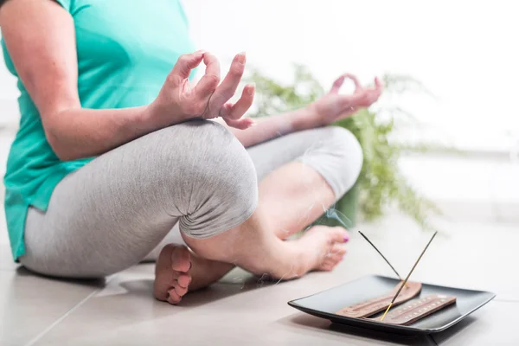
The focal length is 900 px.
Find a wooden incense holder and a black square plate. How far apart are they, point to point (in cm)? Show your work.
Wooden incense holder: pixel (417, 310), depth: about 137.5 cm
Black square plate: pixel (383, 287), depth: about 153.6 cm
Offset in the image plane: about 3.3 cm
Depth offset = 153.6 - 137.5 = 16.1 cm
Straight-line distance = sqrt(offset in the image plane^2 + depth offset^2) = sqrt(3.3^2 + 16.1^2) = 16.4 cm
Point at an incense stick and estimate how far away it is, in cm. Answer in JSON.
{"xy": [407, 277], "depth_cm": 141.3}
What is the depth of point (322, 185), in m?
1.50
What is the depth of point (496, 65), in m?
1.53
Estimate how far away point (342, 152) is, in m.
1.53
